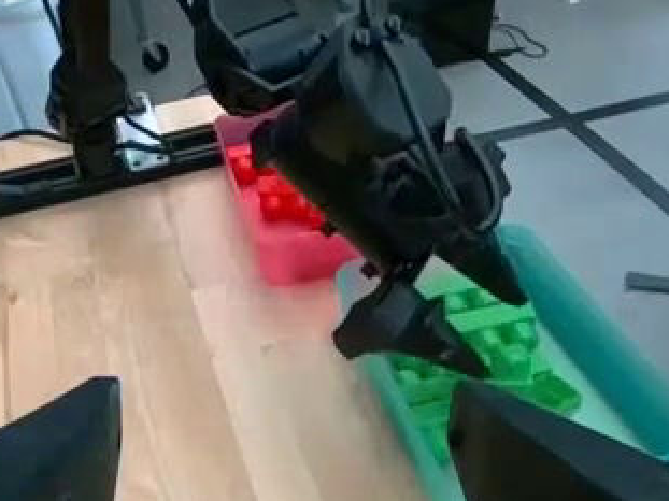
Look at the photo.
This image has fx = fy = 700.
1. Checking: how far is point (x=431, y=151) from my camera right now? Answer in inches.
15.9 in
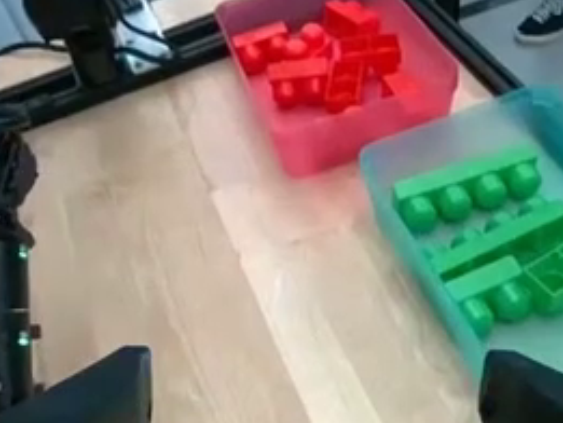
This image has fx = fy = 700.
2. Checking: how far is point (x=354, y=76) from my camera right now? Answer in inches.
28.4 in
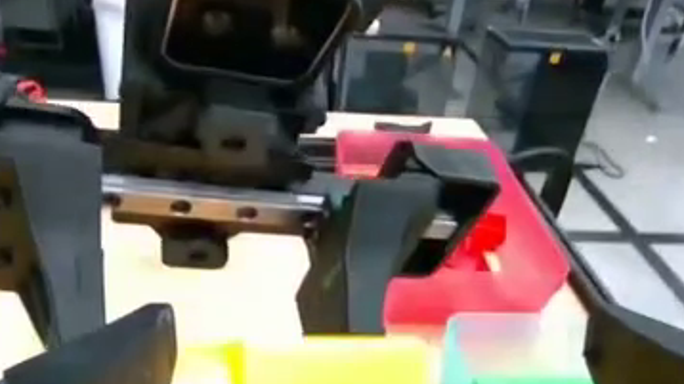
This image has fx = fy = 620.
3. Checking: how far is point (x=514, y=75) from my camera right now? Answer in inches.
99.4 in
